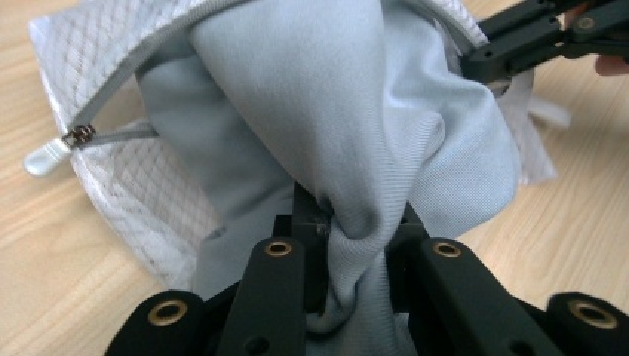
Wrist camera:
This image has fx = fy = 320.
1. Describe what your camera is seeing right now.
My black gripper is pinching a pale blue-grey cloth at a white mesh bag with a zipper, on a light wooden surface.
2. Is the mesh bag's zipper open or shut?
Open
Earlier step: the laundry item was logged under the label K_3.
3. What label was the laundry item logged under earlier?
It was logged under the label K_3.
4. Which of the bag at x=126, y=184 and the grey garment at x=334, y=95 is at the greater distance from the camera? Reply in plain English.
The bag, I'd say.
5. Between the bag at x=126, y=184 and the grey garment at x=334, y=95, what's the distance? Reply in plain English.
About 4.5 inches.
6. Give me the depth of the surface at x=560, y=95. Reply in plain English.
Depth: 10.3 inches.
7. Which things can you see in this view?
I can see a pale blue-grey cloth, a white mesh bag with a zipper, black gripper parts, a bit of a hand and a light wooden surface.
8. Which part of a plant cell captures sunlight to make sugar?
The chloroplast
